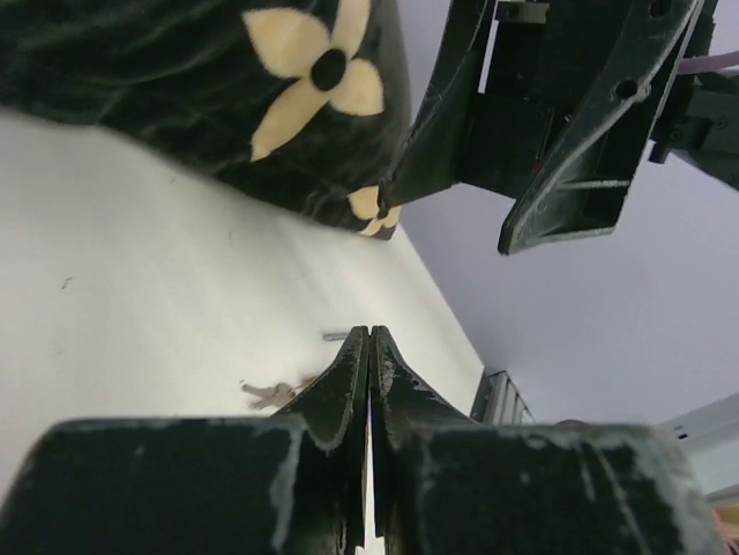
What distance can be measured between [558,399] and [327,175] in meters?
0.57

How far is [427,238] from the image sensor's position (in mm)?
756

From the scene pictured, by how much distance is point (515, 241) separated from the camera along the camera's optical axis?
0.17 meters

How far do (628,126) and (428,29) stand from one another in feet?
1.84

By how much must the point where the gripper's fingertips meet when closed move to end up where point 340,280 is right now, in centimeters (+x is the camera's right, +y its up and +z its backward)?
(-3.5, 1.6, -31.3)

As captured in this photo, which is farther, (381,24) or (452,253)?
(452,253)

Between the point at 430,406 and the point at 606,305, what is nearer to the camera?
the point at 430,406

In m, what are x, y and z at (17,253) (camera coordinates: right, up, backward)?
(-0.177, 0.011, -0.220)

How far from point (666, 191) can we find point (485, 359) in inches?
14.71

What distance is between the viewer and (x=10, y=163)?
0.24 m

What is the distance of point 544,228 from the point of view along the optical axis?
0.18m

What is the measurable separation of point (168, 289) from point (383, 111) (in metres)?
0.25

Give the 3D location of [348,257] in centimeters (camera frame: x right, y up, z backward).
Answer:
(-3.1, 2.2, -49.9)

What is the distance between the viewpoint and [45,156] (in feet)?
0.84

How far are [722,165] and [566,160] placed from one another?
156 millimetres

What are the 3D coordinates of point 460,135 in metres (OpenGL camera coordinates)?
(0.044, 0.074, -0.235)

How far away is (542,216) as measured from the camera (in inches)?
6.98

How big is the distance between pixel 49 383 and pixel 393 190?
0.18 m

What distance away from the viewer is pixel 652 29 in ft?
0.56

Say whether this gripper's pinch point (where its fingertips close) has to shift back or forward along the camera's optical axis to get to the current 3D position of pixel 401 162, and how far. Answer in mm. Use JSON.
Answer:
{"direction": "forward", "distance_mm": 54}

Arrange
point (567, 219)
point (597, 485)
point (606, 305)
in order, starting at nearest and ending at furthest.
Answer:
point (597, 485) → point (567, 219) → point (606, 305)

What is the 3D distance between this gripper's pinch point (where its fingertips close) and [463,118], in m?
0.14

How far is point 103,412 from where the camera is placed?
0.716 ft

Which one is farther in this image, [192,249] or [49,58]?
[192,249]

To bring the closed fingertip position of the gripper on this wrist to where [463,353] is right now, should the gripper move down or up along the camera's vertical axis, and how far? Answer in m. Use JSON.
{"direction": "down", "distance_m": 0.090}

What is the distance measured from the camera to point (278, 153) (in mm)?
364

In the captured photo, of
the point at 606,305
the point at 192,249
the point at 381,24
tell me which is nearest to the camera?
the point at 192,249
